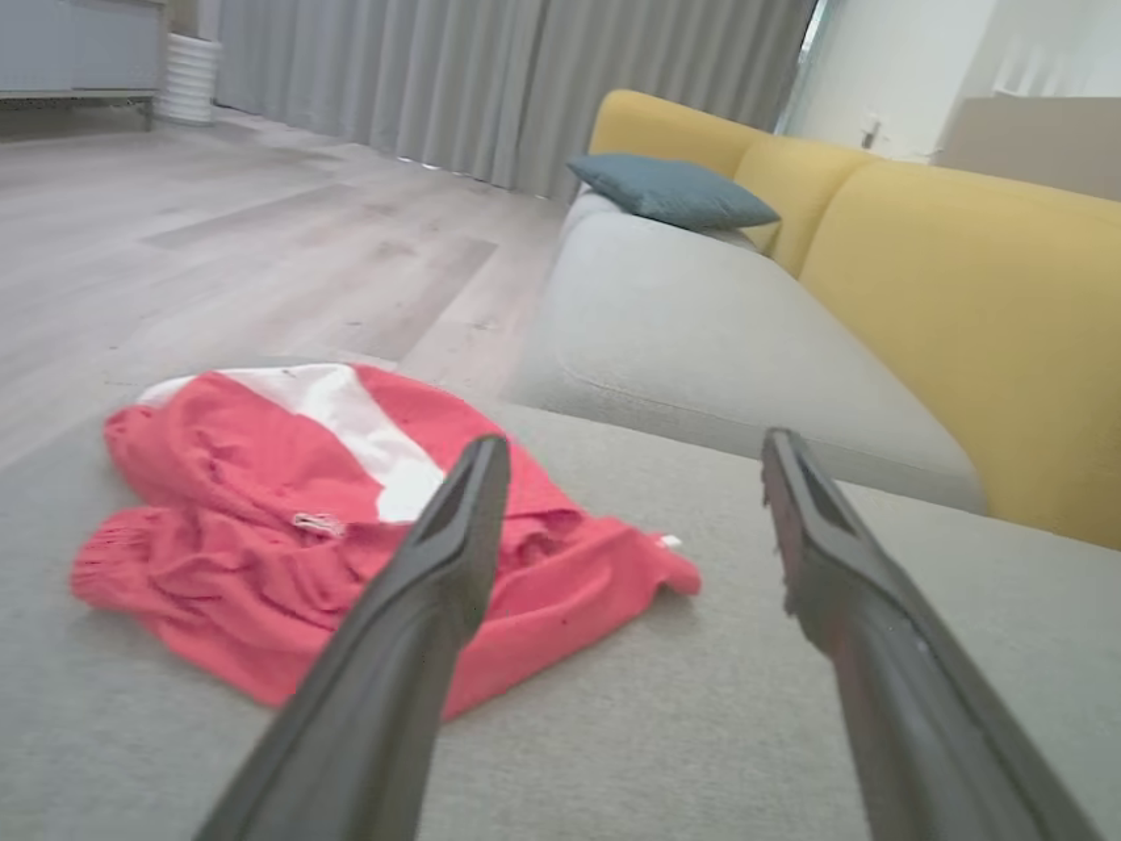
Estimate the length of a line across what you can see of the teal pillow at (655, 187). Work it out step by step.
True size ≈ 64.3 cm
Opposite edges: (567, 165), (778, 218)
Size in the image = √((778 − 567)² + (218 − 165)²) = 218 px
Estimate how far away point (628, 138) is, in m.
2.816
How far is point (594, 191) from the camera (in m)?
1.939
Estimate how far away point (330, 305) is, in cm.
148.4
